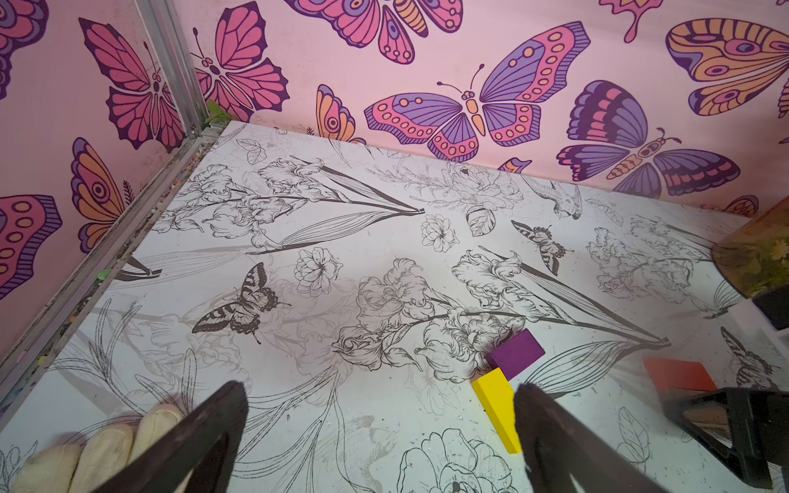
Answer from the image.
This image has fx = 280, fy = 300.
### left/right distance from the fingertips to the yellow rectangular block at [494, 391]
Measure in millimetres.
109 mm to the right.

### distance gripper fingertips→the purple block at [522, 350] in millimetres?
Approximately 256 mm.

### Would a 160 mm advance of the TCP along its approach vector fall short of the yellow rectangular block at [494, 391]? (yes/no)
no

